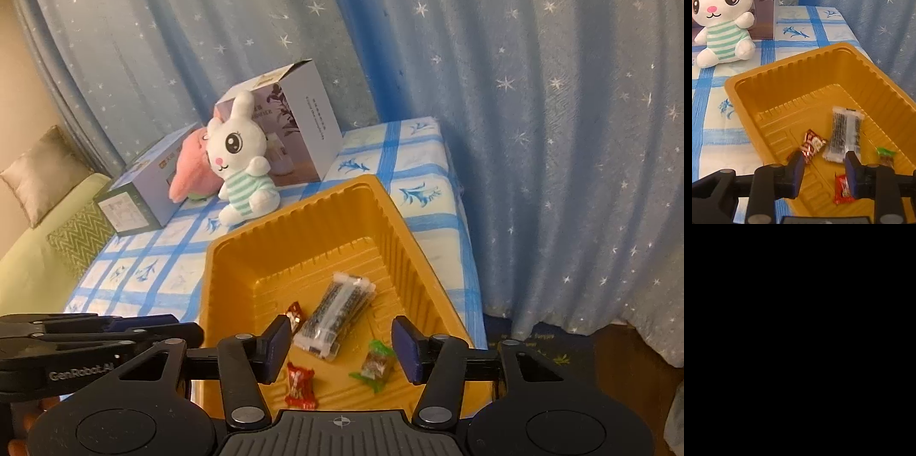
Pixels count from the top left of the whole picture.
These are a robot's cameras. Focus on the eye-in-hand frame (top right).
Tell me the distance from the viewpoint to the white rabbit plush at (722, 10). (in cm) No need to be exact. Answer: 33
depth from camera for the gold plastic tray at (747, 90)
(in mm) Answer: 303
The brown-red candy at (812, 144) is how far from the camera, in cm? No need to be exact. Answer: 29
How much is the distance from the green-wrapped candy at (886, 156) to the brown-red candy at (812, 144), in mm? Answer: 103
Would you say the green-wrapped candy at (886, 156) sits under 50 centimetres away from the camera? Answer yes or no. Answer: yes
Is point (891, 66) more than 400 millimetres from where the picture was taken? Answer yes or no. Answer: yes
